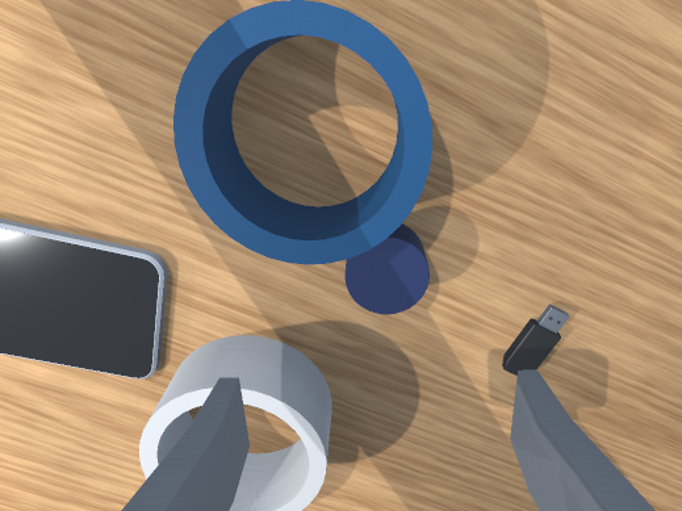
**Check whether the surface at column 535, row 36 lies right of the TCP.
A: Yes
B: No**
A

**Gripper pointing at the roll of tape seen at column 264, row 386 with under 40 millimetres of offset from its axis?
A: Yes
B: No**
B

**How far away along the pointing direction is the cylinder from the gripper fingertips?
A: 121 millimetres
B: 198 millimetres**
A

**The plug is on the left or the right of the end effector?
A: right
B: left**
A

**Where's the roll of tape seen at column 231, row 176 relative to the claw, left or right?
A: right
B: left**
B

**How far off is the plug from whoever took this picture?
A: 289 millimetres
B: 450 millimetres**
A

